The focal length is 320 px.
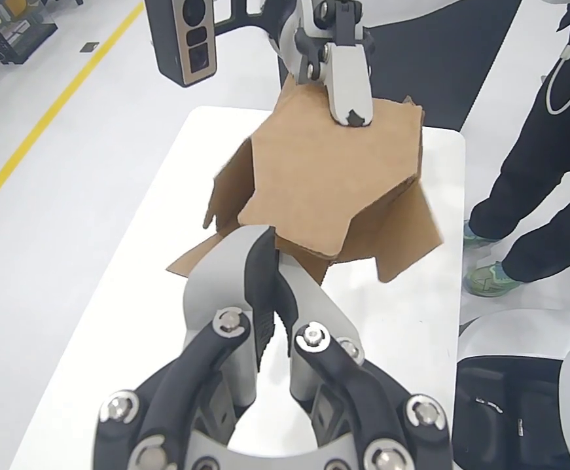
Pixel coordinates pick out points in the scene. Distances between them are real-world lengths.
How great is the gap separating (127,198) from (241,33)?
137.4cm

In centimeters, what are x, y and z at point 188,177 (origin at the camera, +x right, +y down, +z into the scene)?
(-19.7, -11.8, 64.0)

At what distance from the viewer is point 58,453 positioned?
1.338ft

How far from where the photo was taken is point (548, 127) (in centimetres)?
72.1

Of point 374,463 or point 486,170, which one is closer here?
point 374,463

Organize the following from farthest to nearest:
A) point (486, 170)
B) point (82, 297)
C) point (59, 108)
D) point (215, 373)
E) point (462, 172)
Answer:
point (59, 108) > point (486, 170) > point (82, 297) > point (462, 172) > point (215, 373)

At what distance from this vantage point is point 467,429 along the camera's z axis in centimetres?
74.3

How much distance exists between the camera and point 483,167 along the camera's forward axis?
1.42m

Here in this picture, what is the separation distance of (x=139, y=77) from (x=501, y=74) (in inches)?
82.28

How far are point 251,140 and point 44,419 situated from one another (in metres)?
0.56

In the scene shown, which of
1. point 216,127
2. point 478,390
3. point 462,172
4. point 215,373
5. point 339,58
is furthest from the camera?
point 478,390

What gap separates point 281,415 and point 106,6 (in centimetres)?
323.7

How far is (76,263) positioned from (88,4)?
245.6 cm

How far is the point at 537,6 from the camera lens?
6.614ft

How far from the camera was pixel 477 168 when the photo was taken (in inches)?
56.01

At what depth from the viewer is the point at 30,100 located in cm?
193.2

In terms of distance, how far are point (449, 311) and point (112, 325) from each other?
1.764 ft

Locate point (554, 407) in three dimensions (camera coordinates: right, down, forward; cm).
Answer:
(66.7, 42.3, 72.7)

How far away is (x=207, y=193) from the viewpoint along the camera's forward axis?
615 millimetres

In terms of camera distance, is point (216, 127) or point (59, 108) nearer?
point (216, 127)

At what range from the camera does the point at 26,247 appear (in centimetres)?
139.3

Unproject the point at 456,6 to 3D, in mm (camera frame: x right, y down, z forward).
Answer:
(497, -662, 920)

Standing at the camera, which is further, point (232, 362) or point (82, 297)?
point (82, 297)
